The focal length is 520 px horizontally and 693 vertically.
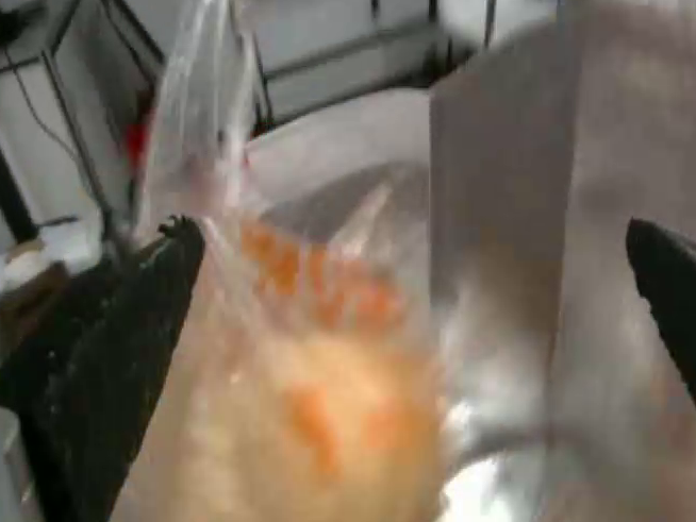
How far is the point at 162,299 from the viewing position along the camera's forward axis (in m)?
0.105

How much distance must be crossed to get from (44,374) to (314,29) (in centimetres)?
293.7

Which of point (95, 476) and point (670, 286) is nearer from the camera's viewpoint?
point (95, 476)

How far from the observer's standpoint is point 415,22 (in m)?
2.976

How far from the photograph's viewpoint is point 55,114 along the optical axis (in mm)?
1597

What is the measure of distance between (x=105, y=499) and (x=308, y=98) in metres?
2.961

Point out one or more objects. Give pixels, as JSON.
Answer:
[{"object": "tied clear bag", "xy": [293, 364]}]

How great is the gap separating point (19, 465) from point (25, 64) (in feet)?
5.734

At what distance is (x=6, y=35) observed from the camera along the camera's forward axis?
1637mm

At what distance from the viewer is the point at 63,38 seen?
5.722 feet

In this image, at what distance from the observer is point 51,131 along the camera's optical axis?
63.16 inches

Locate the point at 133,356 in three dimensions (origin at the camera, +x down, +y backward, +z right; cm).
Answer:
(1.2, -9.4, -3.7)

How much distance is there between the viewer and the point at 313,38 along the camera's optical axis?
2.864 meters

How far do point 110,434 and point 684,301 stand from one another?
10.7cm

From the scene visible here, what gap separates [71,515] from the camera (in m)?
0.077

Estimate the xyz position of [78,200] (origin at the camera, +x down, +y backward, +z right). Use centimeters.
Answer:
(-14.9, -173.7, -87.0)
